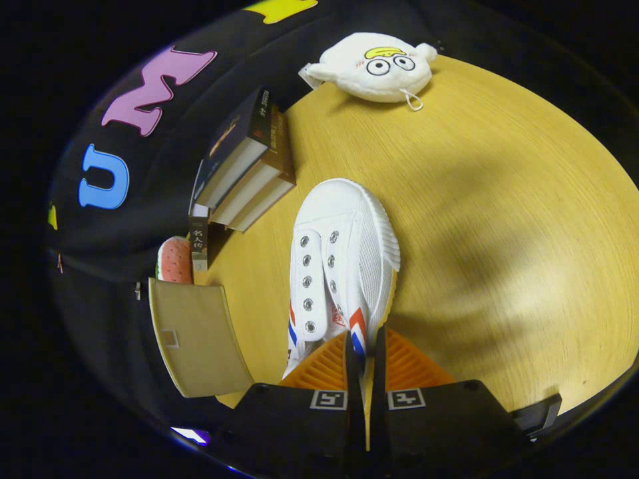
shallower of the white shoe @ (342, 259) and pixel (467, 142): the white shoe @ (342, 259)
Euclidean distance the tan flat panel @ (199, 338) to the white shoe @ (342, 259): 15 in
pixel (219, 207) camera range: 13 in
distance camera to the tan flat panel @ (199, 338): 13 in
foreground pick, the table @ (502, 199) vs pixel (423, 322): the table @ (502, 199)
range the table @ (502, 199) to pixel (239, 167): 12 in
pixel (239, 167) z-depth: 11 in
